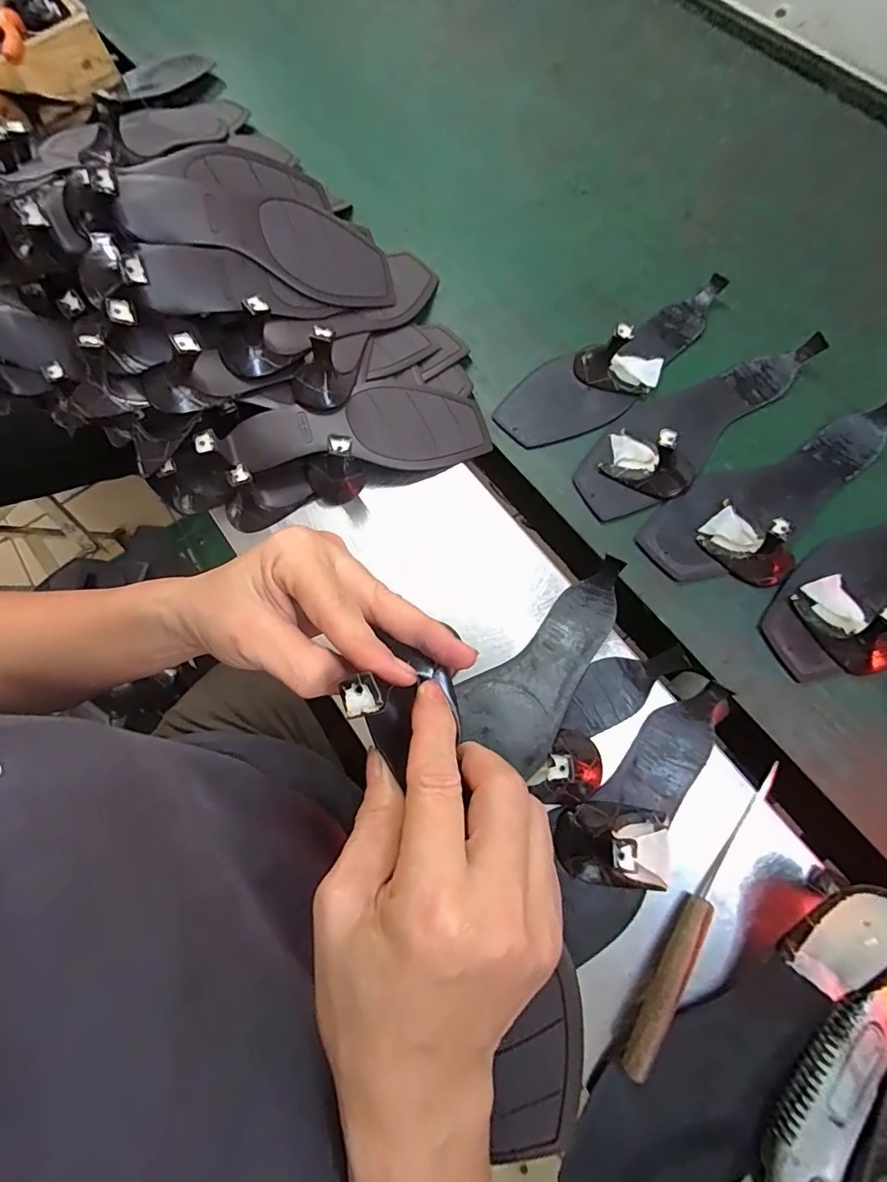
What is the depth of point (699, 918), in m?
0.30
